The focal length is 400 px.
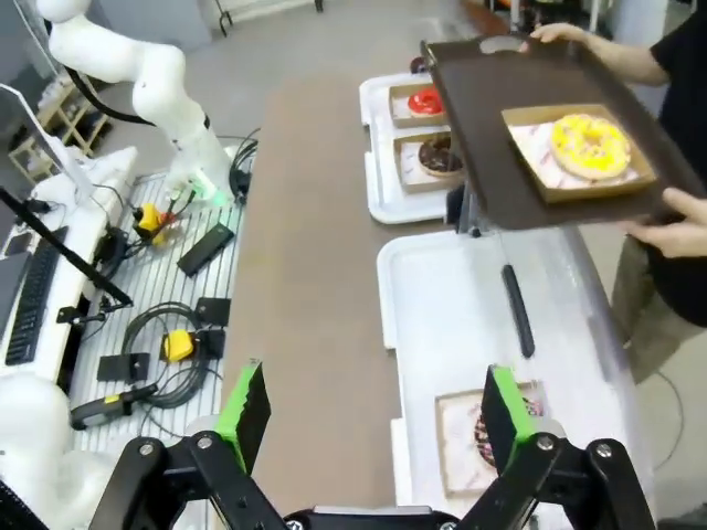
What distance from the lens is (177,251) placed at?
938 millimetres

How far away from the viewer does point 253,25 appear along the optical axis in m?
3.448

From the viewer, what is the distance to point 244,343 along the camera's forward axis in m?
0.602

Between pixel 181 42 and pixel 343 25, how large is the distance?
1.733 metres

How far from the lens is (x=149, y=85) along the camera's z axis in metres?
0.698

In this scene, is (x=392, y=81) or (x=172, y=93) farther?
(x=392, y=81)

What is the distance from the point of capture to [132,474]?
0.077 meters

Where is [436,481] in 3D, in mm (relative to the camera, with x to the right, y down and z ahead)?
(101, 256, 437)

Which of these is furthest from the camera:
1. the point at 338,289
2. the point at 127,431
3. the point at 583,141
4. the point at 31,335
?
the point at 31,335

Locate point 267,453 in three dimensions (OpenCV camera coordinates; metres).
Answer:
(-0.119, 0.247, 0.504)

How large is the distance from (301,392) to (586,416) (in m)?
0.394

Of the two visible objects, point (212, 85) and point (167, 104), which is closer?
point (167, 104)

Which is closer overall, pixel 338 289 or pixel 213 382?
pixel 338 289

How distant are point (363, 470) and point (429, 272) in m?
0.304

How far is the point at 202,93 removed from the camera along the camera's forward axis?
2.803 metres

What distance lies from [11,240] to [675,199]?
170.6 cm

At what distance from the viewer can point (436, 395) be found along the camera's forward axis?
50.2 centimetres

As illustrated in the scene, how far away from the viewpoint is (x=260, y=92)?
2.609 meters

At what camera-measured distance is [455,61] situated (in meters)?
0.581

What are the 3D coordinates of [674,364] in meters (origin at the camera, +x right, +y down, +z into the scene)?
(1.306, 0.374, 1.226)

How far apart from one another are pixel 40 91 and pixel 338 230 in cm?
335.1

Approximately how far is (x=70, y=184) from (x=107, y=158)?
0.172m

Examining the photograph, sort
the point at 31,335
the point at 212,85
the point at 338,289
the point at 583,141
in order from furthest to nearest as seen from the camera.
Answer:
the point at 212,85
the point at 31,335
the point at 338,289
the point at 583,141
